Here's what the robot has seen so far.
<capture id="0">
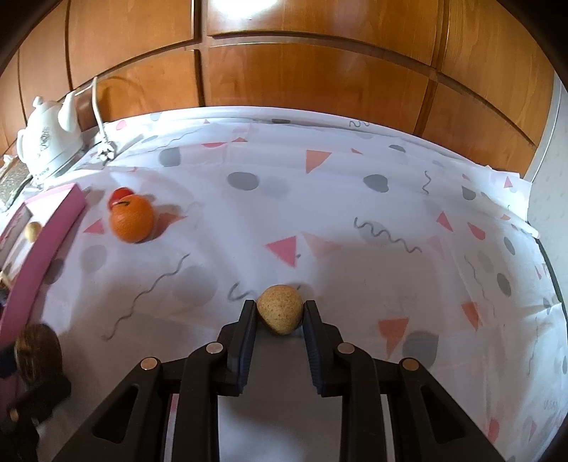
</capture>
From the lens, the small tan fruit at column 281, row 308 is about 110 mm away.
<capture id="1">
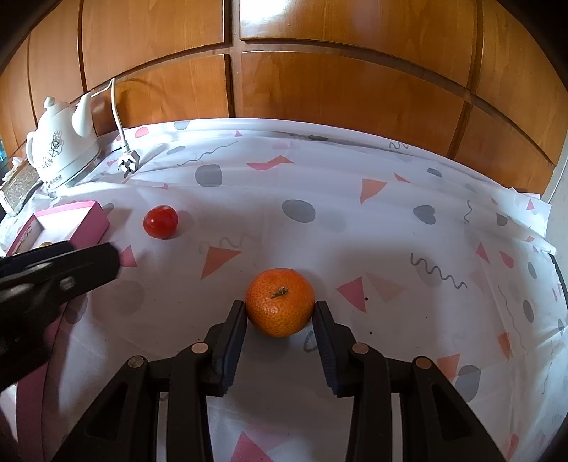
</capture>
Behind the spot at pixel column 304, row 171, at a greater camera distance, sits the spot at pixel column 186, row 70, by 49 mm.
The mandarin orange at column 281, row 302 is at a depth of 107 mm.
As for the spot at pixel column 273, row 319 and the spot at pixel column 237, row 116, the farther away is the spot at pixel column 237, row 116.
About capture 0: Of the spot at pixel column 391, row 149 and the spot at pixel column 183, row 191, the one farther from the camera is the spot at pixel column 391, row 149.
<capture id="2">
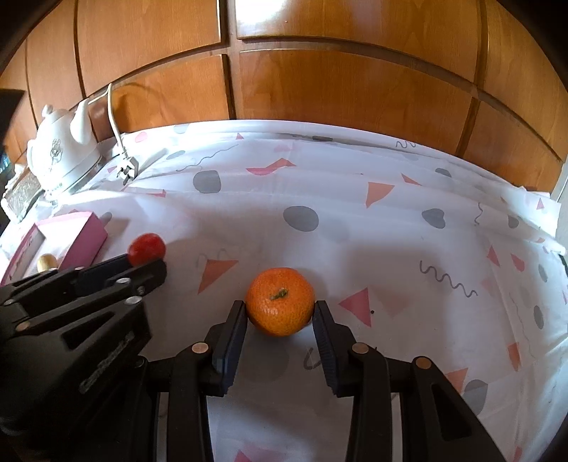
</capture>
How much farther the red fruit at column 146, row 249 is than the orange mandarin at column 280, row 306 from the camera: 30 mm.
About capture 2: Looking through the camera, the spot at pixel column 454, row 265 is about 152 mm away.
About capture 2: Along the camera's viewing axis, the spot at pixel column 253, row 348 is 119 mm out.
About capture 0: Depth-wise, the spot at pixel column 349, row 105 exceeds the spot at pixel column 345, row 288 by 149 mm.
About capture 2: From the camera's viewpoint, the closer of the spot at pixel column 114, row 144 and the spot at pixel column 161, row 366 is the spot at pixel column 161, row 366.
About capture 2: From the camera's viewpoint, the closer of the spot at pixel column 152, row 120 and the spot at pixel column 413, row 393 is the spot at pixel column 413, row 393.
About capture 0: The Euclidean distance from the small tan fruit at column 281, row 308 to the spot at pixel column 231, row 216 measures 98 mm.
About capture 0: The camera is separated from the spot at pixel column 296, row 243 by 165 mm.
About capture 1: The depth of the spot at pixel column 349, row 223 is 189 mm.
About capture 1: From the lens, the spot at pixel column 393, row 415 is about 87 mm away.
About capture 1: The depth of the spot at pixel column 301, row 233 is 179 mm.
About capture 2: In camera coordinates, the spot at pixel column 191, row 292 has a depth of 142 mm.
